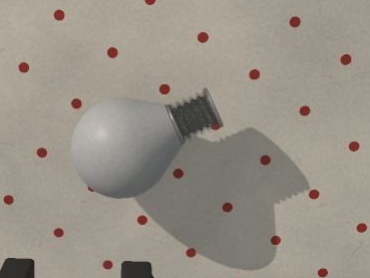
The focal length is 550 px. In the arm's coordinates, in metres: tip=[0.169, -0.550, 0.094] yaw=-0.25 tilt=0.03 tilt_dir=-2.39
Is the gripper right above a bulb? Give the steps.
Bulb: at (135, 142)
Going straight down, the gripper lands at: (92, 200)
Gap right in the picture ≈ 0.013 m
Gap up in the picture ≈ 0.027 m
Picture right, in the arm's axes = (cos(yaw), sin(yaw)) = (cos(-0.25), sin(-0.25)) = (0.969, -0.247)
Picture up, in the arm's axes = (-sin(yaw), cos(yaw)) = (0.247, 0.969)
Move = gap right × picture right + gap up × picture up = 0.013 × (0.969, -0.247) + 0.027 × (0.247, 0.969) = (0.019, 0.023) m
New position = tip + move = (0.169, -0.550) + (0.019, 0.023) = (0.188, -0.527) m
Length of the move = √(0.019² + 0.023²) = 0.030 m
Lined up (within 0.02 m)? 0.030 ≥ 0.02, so no
